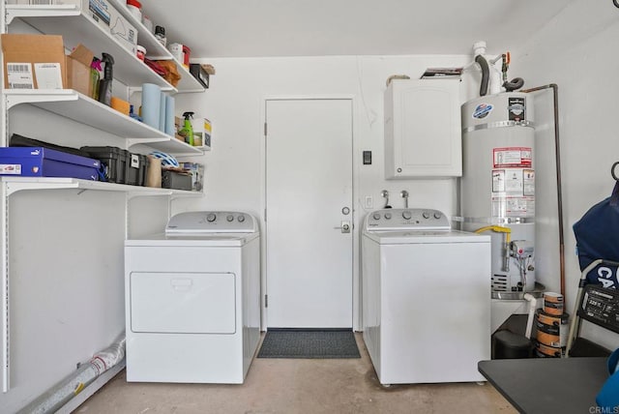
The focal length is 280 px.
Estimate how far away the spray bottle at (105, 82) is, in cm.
142.8
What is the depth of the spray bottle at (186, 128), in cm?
224.2
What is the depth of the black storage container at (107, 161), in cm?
142.1
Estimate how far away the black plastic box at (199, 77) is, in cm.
229.9
